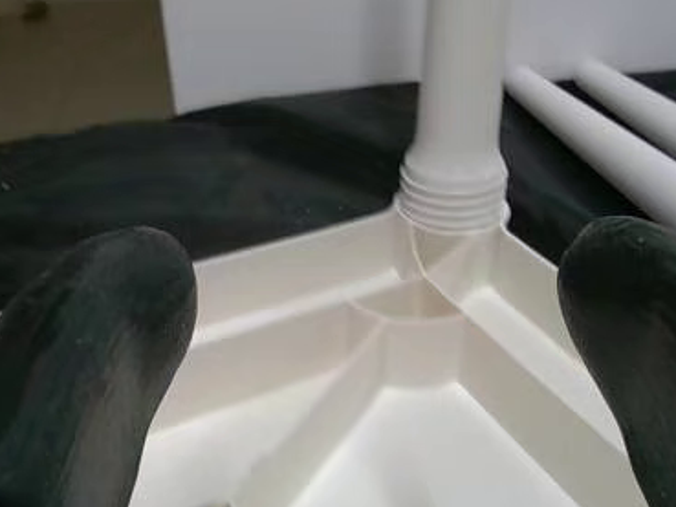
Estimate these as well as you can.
Depth comparison of point (508, 377) and point (118, 341): the farther is point (508, 377).
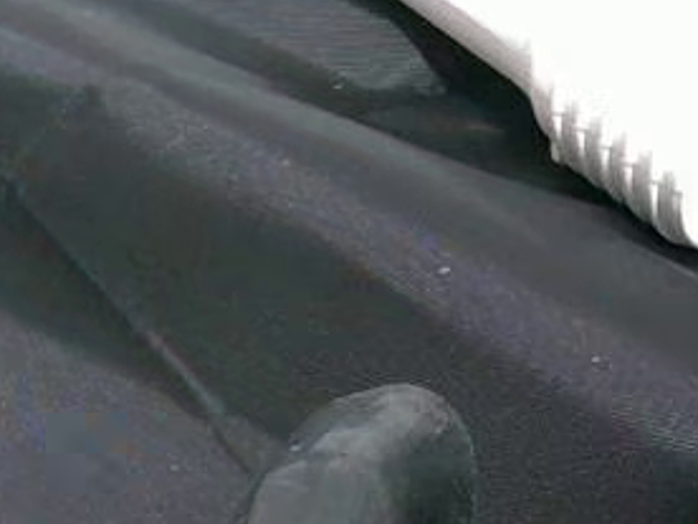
Depth comparison of point (534, 520) and point (155, 343): the farther is point (155, 343).
